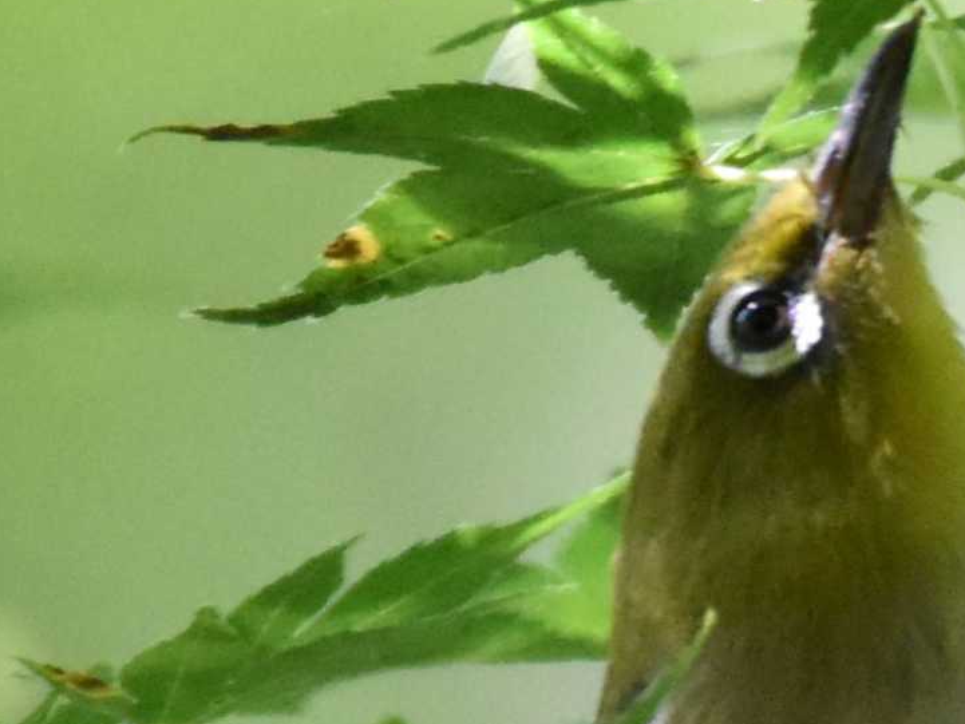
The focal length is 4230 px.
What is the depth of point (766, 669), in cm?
33.1
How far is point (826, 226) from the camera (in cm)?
33.5
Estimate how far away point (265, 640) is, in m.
0.281
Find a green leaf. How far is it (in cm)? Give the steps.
Location: (518, 178)
Edges: (162, 129), (754, 184)
Size in pixels = sqrt((754 - 162)^2 + (184 - 129)^2) = 595 px
Physical size ≈ 3.8 cm
Depth = focal length * physical size / size in pixels = 4230 * 3.8 / 595 = 27.0 cm
